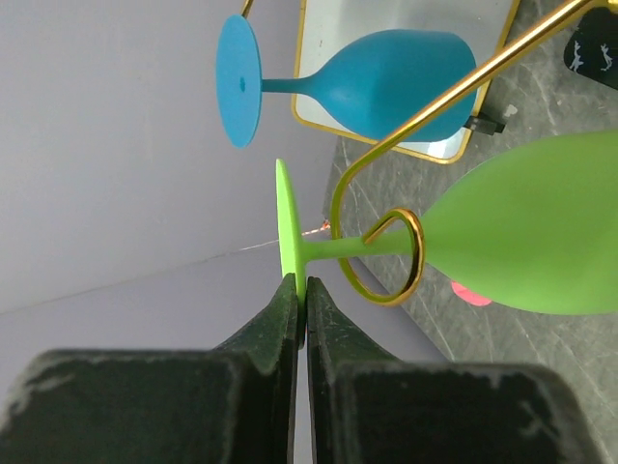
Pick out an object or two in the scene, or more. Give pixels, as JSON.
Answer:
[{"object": "green wine glass", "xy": [521, 237]}]

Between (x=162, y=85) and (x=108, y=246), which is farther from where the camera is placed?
(x=108, y=246)

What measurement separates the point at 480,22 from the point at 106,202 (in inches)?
19.26

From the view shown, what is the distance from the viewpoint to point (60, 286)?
1.799 feet

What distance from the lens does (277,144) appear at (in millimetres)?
596

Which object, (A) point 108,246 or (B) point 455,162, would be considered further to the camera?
(A) point 108,246

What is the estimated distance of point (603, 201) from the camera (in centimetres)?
12.3

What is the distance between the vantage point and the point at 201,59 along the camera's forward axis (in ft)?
1.524

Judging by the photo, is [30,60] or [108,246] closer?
[30,60]

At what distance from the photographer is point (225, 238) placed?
659 millimetres

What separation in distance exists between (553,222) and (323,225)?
0.639m

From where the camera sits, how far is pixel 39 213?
47.6cm

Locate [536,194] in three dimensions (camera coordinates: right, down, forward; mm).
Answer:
(79, -14, 130)

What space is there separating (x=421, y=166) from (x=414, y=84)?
0.262 m

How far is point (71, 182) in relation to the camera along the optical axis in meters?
0.474

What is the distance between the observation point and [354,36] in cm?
39.9

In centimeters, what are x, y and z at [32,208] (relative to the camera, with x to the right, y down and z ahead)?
(-34.5, -3.3, 46.8)

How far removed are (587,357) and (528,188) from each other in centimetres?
32.7
